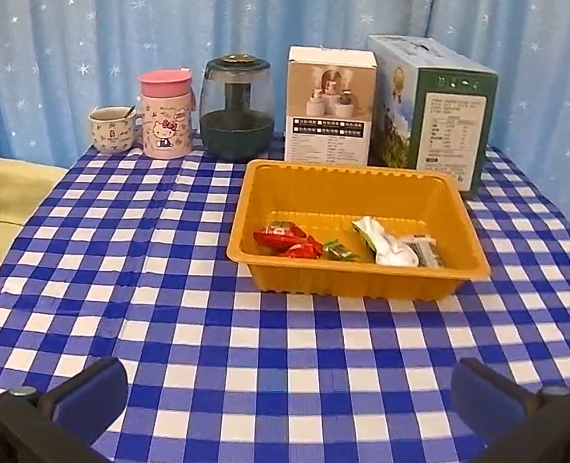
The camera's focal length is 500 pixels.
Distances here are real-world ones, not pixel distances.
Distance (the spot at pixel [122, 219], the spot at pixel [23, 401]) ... 23.2 inches
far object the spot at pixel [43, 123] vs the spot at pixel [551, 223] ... the spot at pixel [43, 123]
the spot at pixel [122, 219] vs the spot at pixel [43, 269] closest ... the spot at pixel [43, 269]
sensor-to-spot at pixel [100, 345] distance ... 18.1 inches
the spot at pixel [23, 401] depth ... 3.4 inches
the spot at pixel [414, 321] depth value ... 20.1 inches
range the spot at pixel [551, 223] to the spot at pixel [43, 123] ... 50.2 inches
